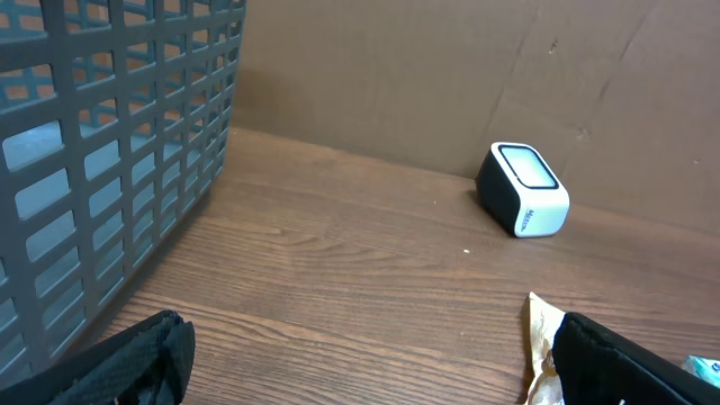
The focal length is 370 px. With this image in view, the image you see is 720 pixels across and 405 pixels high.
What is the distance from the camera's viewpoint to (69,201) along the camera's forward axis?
0.548 ft

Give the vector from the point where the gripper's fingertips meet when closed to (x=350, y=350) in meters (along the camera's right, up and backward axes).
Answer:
(-0.007, -0.081, -0.191)

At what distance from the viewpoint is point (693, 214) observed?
62.1 cm

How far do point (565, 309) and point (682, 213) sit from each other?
0.428m

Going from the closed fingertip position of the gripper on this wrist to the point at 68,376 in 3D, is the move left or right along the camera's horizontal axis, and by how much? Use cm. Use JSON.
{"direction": "left", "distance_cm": 4.8}

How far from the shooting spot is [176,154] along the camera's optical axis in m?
0.265

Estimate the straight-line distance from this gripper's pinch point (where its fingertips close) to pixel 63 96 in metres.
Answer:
0.153

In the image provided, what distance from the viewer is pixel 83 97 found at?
159mm

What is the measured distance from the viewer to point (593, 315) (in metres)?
0.382

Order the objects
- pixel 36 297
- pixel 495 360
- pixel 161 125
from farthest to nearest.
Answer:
pixel 495 360
pixel 161 125
pixel 36 297

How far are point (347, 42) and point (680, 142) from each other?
0.541 metres

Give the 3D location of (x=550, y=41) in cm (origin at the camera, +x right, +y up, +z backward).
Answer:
(27.1, 23.2, -51.7)

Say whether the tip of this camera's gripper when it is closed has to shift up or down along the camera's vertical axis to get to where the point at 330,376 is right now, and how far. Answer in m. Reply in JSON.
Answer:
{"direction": "down", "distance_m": 0.091}

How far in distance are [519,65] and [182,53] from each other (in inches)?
18.59

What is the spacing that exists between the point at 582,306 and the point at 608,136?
0.322m

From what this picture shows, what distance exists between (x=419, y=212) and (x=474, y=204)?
0.106 metres

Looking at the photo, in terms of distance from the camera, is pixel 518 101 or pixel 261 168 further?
pixel 518 101

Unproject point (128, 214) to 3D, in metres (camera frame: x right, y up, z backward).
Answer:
(-0.141, -0.006, -0.220)

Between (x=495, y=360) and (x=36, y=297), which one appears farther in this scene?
(x=495, y=360)

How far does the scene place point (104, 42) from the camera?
161mm

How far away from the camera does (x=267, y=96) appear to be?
59.9 cm

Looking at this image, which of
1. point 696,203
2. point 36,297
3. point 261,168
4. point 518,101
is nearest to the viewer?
point 36,297

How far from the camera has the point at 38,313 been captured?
0.551 ft

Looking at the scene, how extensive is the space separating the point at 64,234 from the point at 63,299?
0.043 m

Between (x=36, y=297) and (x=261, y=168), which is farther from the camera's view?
(x=261, y=168)

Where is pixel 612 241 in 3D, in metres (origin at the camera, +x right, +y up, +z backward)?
(0.371, -0.055, -0.535)

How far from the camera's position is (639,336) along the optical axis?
367 mm
